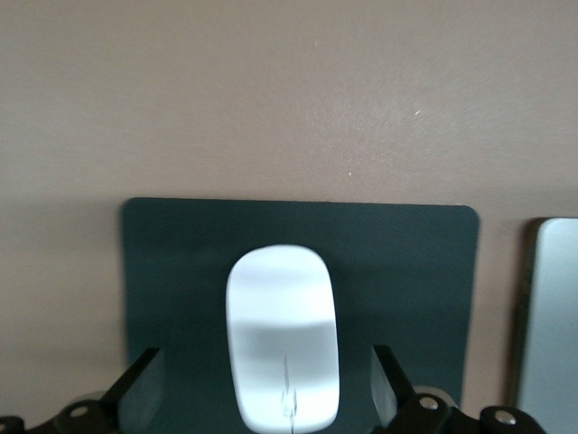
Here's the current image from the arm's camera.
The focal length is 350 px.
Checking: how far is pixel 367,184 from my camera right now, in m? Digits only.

0.194

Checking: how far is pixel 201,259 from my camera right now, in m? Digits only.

0.200

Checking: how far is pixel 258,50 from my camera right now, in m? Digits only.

0.183

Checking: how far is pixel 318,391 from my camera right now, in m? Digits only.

0.195

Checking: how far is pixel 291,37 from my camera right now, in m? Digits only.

0.182

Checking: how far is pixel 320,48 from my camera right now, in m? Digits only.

0.183

